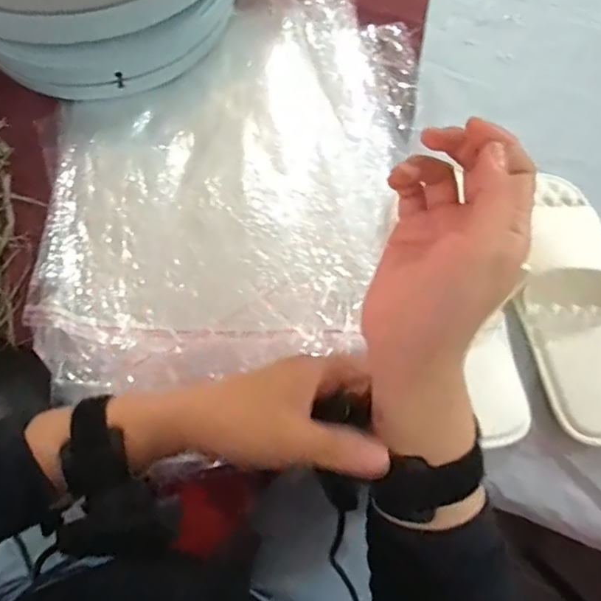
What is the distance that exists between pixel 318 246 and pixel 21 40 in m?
0.34

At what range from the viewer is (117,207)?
1.574ft

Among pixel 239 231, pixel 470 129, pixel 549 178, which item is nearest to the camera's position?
pixel 470 129

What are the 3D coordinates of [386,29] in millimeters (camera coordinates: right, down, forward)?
(93, -295, 572)

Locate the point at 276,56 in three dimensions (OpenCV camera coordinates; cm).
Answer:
(-2.4, -25.2, 54.0)

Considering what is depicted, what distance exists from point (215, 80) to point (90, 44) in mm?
127

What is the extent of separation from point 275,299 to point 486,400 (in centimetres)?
20.3

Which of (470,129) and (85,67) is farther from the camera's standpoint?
(85,67)

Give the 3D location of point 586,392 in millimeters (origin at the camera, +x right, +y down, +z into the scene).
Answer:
(247, 77, 516)

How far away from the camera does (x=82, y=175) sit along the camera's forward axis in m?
0.49

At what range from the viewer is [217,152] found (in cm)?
50.4

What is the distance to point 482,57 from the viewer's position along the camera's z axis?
611mm

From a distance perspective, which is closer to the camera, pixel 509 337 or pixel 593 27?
pixel 509 337

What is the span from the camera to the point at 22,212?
19.89 inches

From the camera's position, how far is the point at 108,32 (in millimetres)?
479

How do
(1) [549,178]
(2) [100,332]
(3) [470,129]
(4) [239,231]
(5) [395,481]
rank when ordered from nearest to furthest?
(3) [470,129]
(5) [395,481]
(2) [100,332]
(4) [239,231]
(1) [549,178]

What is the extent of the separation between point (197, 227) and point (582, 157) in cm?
41.7

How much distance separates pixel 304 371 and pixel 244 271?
0.17 meters

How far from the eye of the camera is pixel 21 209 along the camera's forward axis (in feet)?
1.66

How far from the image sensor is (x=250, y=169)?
49.9 cm

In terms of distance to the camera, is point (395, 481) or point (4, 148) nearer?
point (395, 481)

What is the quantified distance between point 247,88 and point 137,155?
0.13 meters

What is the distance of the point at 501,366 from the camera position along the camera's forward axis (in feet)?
1.69
